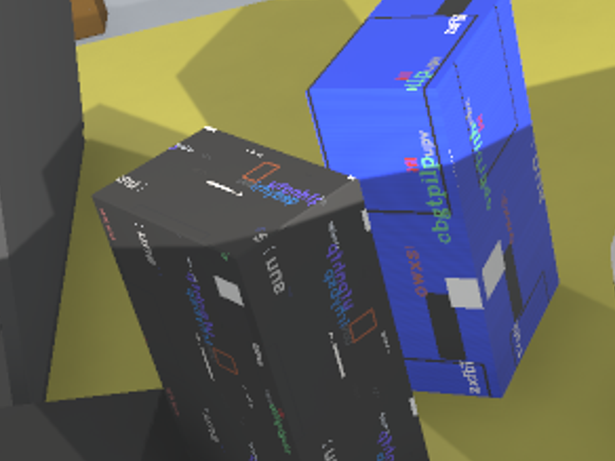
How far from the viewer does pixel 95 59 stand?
1153 mm

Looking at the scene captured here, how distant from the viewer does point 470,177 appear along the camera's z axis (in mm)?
642

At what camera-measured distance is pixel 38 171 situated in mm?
795

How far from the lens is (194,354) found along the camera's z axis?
1.997ft

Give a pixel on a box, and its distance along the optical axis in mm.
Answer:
(272, 337), 557 mm

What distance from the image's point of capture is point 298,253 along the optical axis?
55.4 cm

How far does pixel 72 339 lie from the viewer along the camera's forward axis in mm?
821

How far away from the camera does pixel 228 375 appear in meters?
0.594

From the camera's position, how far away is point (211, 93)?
105.2 cm

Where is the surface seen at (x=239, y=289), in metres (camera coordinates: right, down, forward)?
(-0.025, 0.022, 0.546)
